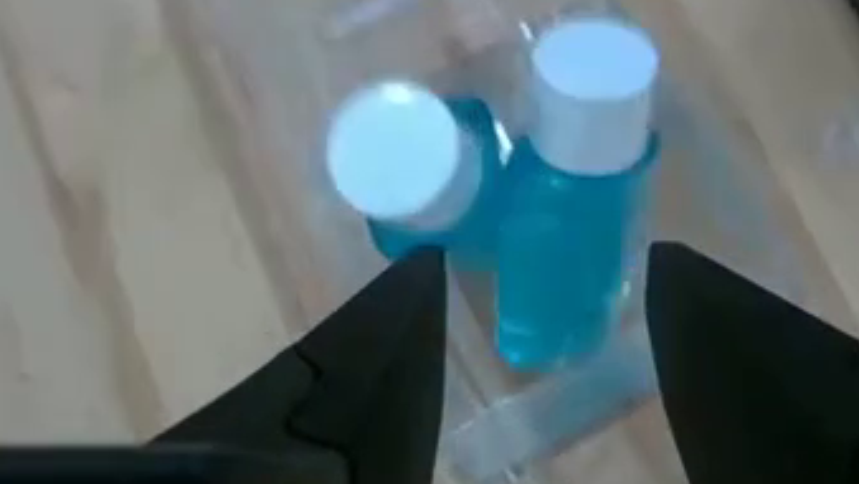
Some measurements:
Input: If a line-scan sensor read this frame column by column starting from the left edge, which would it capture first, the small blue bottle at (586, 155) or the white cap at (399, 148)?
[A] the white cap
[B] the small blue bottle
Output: A
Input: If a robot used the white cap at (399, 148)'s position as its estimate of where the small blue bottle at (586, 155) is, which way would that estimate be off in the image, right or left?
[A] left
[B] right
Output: A
